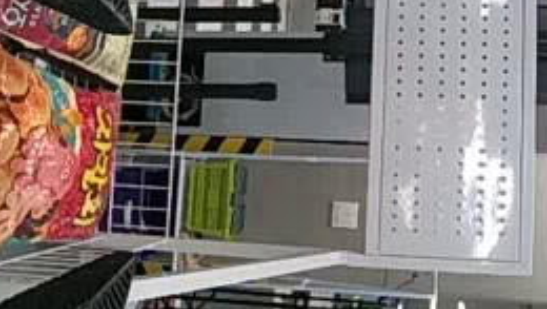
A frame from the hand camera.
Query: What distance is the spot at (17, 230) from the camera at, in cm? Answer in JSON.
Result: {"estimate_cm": 41.7}
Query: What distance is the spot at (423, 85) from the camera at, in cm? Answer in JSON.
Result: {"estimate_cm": 54.0}
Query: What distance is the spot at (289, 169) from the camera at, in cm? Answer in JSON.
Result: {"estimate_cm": 227.1}
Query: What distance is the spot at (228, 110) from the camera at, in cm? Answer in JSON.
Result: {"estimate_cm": 238.3}
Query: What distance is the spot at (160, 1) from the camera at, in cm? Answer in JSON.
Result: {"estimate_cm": 245.0}
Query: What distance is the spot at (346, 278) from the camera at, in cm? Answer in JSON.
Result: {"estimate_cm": 219.1}
